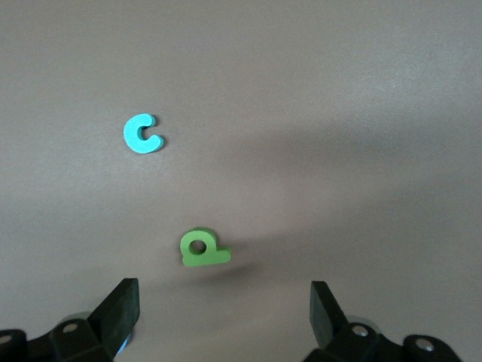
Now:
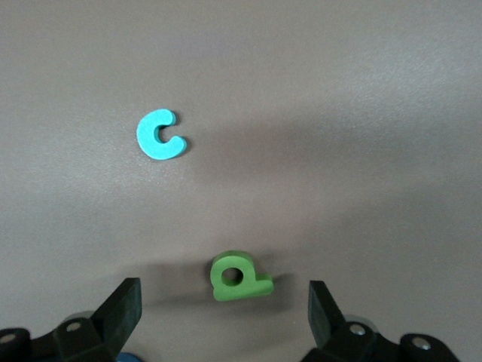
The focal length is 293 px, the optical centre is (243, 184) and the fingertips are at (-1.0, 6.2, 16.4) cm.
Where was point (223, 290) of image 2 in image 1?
[190, 258]
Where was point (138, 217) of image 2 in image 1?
[124, 199]
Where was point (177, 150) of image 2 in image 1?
[155, 146]
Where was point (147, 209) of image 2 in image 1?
[131, 192]
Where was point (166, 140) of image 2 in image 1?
[146, 138]
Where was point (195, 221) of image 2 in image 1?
[170, 202]
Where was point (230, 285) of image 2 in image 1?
[196, 254]
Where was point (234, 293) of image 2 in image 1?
[199, 261]
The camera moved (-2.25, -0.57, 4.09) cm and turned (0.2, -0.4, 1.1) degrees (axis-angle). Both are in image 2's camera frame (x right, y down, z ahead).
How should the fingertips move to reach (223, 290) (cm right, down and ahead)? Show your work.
Same point in image 1: (190, 258)
Lens distortion: small
With the camera's turn undone = (190, 258) rotated by (-0.2, 0.4, -1.1) degrees = (194, 260)
Shift in y = 260 - 290 = -30 px
Pixels from centre = 260 - 184 = 76 px
Depth = (focal length × move down - pixels from centre × move ahead) / shift = (293 × (-0.57) - 76 × 4.09) / (-30) = (-167.01 - 310.84) / (-30) = -477.85 / (-30) = 15.9 cm
Right of the camera = (x - centre x) × depth / focal length = (223 - 243) × 15.9 / 293 = -1.1 cm
Down from the camera = (y - centre y) × depth / focal length = (290 - 184) × 15.9 / 293 = 5.8 cm
From the fingertips = (right, down, depth) - fingertips = (-1.1, 5.8, 15.9) - (-1.0, 6.2, 16.4) = (-0.1, -0.4, -0.5) cm
Would the fingertips close on that exact spot? yes
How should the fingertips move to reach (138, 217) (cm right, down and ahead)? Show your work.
Same point in image 1: (124, 199)
Lens distortion: small
With the camera's turn undone = (124, 199) rotated by (-0.2, 0.4, -1.1) degrees = (127, 202)
Shift in y = 202 - 217 = -15 px
Pixels from centre = 202 - 184 = 18 px
Depth = (focal length × move down - pixels from centre × move ahead) / shift = (293 × (-0.57) - 18 × 4.09) / (-15) = (-167.01 - 73.62) / (-15) = -240.63 / (-15) = 16.0 cm
Right of the camera = (x - centre x) × depth / focal length = (138 - 243) × 16.0 / 293 = -5.7 cm
Down from the camera = (y - centre y) × depth / focal length = (217 - 184) × 16.0 / 293 = 1.8 cm
From the fingertips = (right, down, depth) - fingertips = (-5.7, 1.8, 16.0) - (-1.0, 6.2, 16.4) = (-4.7, -4.4, -0.4) cm
Would the fingertips close on that exact spot? no
